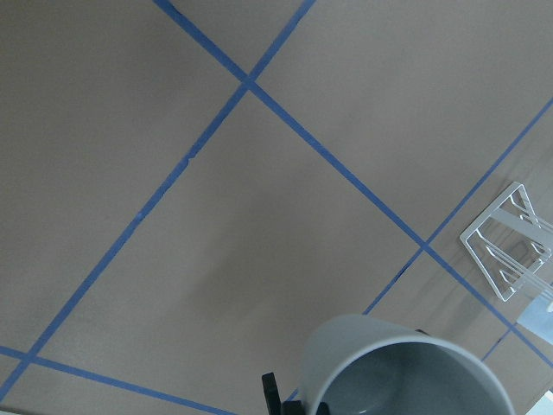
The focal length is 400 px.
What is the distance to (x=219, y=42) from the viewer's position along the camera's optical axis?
394 millimetres

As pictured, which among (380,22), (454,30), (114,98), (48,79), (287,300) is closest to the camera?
(48,79)

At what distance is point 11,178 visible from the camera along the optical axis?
37.2cm

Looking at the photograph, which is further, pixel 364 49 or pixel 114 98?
pixel 364 49

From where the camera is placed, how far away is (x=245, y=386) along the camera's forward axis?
609mm

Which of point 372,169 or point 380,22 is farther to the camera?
point 372,169

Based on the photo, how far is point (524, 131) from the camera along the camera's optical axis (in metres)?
0.617

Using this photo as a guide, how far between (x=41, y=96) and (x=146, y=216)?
0.496 ft

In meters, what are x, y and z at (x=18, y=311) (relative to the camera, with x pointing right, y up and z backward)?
(-0.275, -0.108, -0.426)

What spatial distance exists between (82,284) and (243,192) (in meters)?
0.205

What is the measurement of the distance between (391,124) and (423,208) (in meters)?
0.155

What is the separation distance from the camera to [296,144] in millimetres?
474

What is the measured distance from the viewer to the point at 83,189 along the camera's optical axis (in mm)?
401

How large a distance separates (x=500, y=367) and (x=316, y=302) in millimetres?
598

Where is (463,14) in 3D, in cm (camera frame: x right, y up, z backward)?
(22.7, 23.8, -48.7)

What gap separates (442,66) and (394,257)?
28.0cm

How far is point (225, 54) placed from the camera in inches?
15.79

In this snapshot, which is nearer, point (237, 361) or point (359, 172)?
point (359, 172)

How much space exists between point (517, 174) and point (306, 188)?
38.4 centimetres

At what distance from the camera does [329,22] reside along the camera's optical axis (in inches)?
16.88

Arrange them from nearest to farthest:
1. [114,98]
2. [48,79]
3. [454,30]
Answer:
1. [48,79]
2. [114,98]
3. [454,30]

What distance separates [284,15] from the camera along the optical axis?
0.407 m

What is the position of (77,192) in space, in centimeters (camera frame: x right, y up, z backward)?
(-19.9, 1.7, -40.0)
